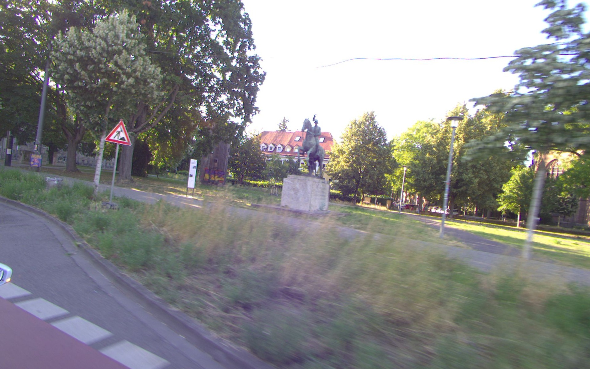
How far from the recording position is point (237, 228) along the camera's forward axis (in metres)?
6.66

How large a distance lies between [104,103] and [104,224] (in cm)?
592

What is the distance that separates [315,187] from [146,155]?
3114cm

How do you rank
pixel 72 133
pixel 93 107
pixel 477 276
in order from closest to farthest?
pixel 477 276
pixel 93 107
pixel 72 133

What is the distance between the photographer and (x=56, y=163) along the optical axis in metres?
38.1

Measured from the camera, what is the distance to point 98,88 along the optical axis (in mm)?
10303

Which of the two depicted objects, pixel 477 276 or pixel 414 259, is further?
pixel 477 276

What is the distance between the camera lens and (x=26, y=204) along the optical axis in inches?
346

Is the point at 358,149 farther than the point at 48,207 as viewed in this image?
Yes

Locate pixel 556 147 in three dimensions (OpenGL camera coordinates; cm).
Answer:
(433, 73, -504)

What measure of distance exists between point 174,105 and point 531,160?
21.4 meters

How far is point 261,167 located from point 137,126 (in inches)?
1287

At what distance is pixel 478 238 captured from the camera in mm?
15459

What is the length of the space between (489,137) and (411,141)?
51.2 meters

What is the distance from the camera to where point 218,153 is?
3885cm

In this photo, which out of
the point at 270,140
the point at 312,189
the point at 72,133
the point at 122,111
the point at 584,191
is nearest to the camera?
the point at 122,111

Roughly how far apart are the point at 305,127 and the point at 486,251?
388 inches

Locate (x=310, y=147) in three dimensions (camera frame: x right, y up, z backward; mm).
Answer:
(758, 2335, -16310)

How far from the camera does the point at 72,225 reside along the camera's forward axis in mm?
6947

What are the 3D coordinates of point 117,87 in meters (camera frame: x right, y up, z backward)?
(-6.27, 3.55, -10.64)

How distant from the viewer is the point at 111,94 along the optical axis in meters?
10.6

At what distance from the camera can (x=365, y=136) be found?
39283 mm

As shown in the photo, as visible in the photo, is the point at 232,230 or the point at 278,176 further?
the point at 278,176
